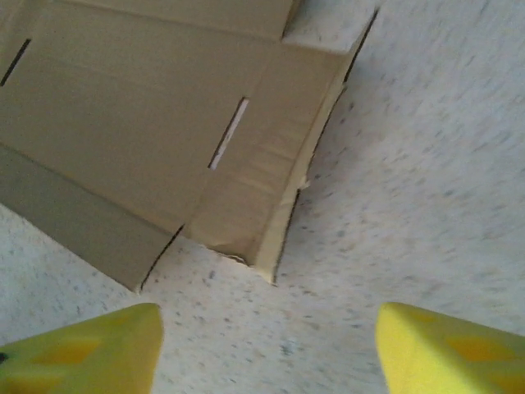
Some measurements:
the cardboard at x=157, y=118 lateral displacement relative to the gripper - Left by 3 inches
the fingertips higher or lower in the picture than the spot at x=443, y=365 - Higher
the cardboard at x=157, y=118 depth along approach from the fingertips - 7 inches
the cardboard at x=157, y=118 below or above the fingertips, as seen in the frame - Above
